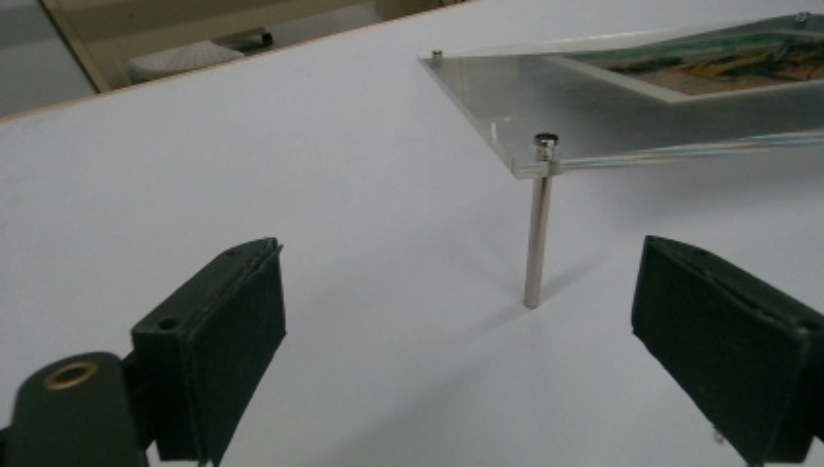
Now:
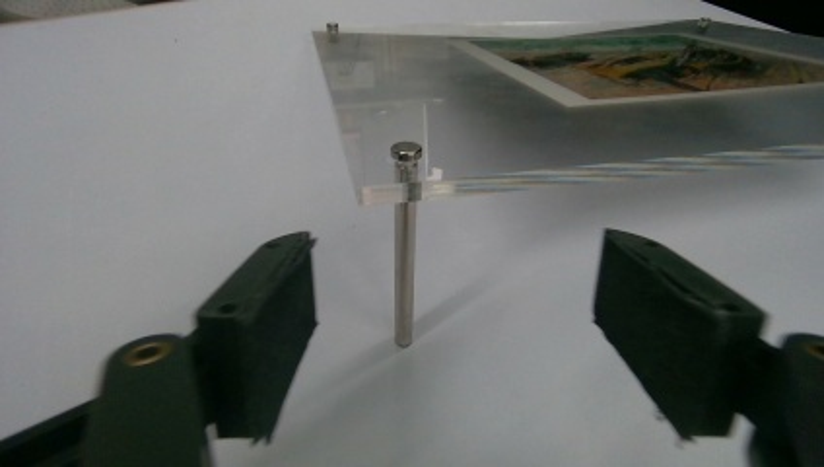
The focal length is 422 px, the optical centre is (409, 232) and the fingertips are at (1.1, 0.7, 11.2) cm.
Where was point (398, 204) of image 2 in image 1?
[540, 179]
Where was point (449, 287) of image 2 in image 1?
[568, 260]
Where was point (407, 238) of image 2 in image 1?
[542, 209]
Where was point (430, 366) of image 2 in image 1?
[556, 323]
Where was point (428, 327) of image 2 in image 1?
[552, 293]
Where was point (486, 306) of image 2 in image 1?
[603, 276]
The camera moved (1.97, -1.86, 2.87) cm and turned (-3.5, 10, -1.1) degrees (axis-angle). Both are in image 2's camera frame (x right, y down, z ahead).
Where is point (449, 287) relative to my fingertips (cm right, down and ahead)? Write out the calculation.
In image 1: (568, 260)
Lens distortion: small
Corrected for the turn = (568, 260) rotated by (3.5, -10, 1.1) degrees = (488, 236)
Parallax in y = 236 − 287 = -51 px
Pixels from centre = 236 − 232 = 4 px
Depth = (focal length × move down − pixels from centre × move ahead) / parallax = (422 × (-1.86) − 4 × 2.87) / (-51) = (-784.92 − 11.48) / (-51) = -796.4 / (-51) = 15.6 cm
Right of the camera = (x − centre x) × depth / focal length = (449 − 409) × 15.6 / 422 = 1.5 cm
Down from the camera = (y − centre y) × depth / focal length = (287 − 232) × 15.6 / 422 = 2.0 cm
From the fingertips = (right, down, depth) − fingertips = (1.5, 2.0, 15.6) − (1.1, 0.7, 11.2) = (0.4, 1.3, 4.4) cm
Between the fingers? no
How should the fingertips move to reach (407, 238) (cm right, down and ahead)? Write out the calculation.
In image 1: (542, 209)
Lens distortion: small
Corrected for the turn = (542, 209) rotated by (3.5, -10, 1.1) degrees = (466, 186)
Parallax in x = 466 − 407 = 59 px
Pixels from centre = 466 − 409 = 57 px
Depth = (focal length × move right − pixels from centre × move ahead) / parallax = (422 × 1.97 − 57 × 2.87) / 59 = (831.34 − 163.59) / 59 = 667.75 / 59 = 11.3 cm
Right of the camera = (x − centre x) × depth / focal length = (407 − 409) × 11.3 / 422 = -0.1 cm
Down from the camera = (y − centre y) × depth / focal length = (238 − 232) × 11.3 / 422 = 0.2 cm
From the fingertips = (right, down, depth) − fingertips = (-0.1, 0.2, 11.3) − (1.1, 0.7, 11.2) = (-1.2, -0.5, 0.1) cm
Between the fingers? yes
